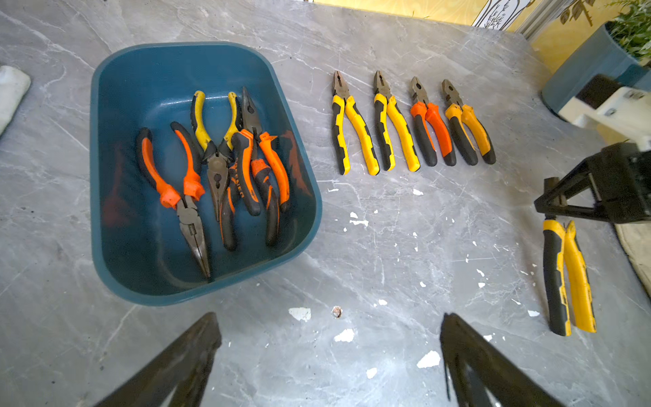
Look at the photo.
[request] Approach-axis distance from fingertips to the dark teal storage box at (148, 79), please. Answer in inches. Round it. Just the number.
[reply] 8
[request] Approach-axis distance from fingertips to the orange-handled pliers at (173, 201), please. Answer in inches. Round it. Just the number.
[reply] 5
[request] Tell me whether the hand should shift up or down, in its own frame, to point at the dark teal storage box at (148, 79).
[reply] up
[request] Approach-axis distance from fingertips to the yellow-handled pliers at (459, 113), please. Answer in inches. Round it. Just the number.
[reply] 13
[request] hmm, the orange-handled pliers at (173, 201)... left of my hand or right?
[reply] left
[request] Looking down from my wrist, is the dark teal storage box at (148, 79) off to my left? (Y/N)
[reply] Y
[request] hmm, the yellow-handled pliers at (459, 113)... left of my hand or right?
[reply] right
